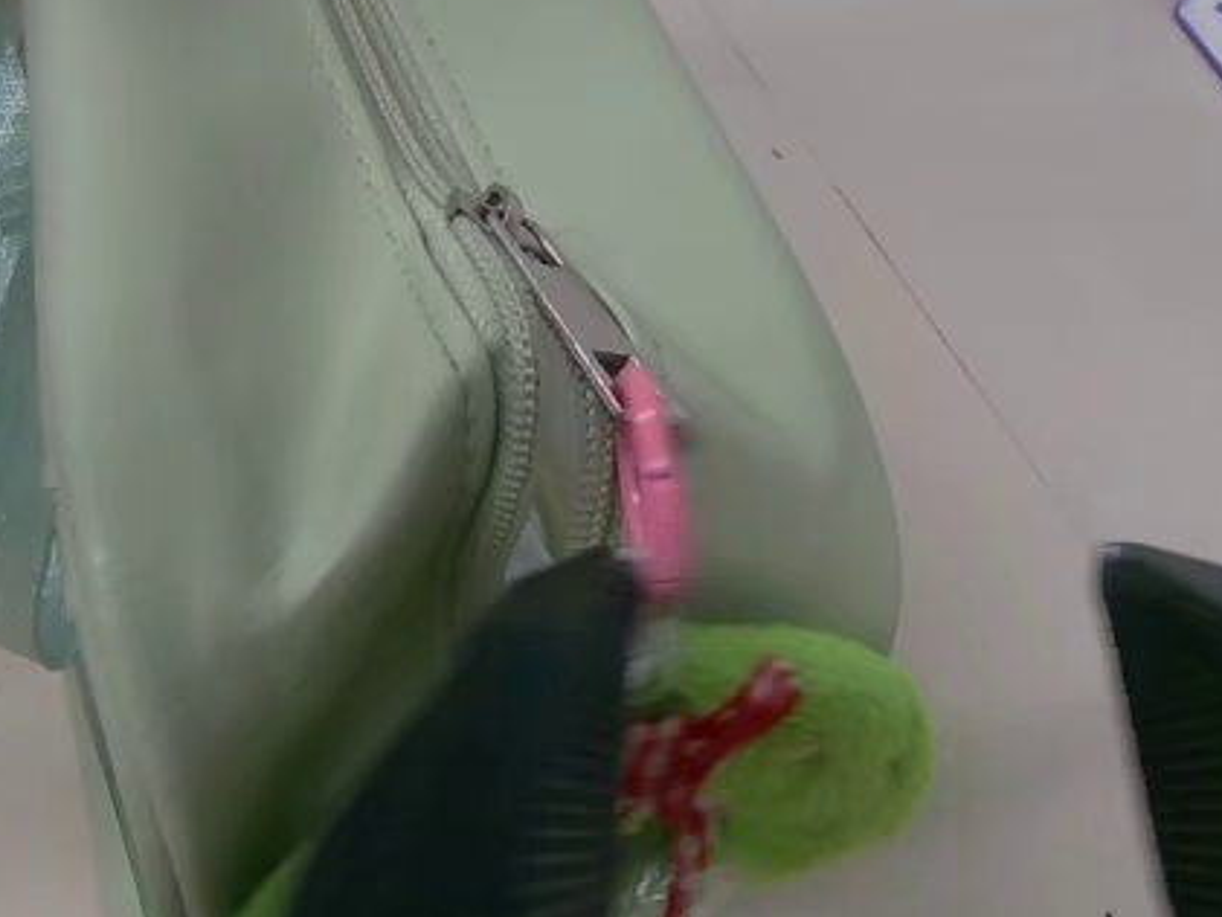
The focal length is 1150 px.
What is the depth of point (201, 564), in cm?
8.7
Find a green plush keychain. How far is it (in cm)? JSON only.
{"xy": [834, 782], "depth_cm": 11.5}
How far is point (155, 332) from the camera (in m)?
0.093
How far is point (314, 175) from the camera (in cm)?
10.8
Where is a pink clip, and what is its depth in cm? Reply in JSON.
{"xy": [651, 486], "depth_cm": 9.7}
